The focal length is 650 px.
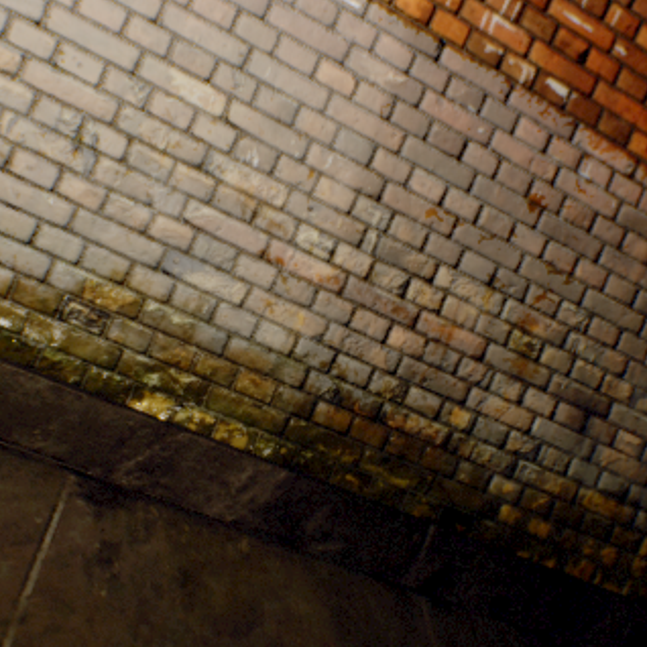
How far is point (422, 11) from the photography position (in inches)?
97.1

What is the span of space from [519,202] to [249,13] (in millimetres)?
1210

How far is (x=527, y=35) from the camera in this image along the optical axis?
8.50 feet

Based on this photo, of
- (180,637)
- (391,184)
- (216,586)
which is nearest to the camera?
(180,637)

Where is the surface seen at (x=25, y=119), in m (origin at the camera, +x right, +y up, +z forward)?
(-0.95, 0.64, 2.06)

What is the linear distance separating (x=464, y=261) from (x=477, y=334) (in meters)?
0.28

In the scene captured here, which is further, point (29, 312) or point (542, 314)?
point (542, 314)

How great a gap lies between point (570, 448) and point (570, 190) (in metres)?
1.03

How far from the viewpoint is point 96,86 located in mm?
2130

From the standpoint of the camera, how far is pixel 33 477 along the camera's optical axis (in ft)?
5.95

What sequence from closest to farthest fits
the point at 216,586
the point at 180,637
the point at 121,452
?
1. the point at 180,637
2. the point at 216,586
3. the point at 121,452

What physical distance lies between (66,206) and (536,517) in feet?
6.95

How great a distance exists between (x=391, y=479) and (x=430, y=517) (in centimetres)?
23

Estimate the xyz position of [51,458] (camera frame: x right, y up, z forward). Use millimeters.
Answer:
(-856, -427, 1967)

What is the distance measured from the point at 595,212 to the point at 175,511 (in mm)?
1984

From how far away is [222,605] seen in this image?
1.77m

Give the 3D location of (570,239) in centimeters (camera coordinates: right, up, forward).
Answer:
(97, 32, 267)

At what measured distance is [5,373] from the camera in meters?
1.93

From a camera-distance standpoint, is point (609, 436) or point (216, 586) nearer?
point (216, 586)

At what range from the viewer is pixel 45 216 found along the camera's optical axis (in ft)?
6.81

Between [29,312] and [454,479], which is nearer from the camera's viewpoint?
[29,312]

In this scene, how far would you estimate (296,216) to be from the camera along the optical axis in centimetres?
233

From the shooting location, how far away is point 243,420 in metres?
2.27
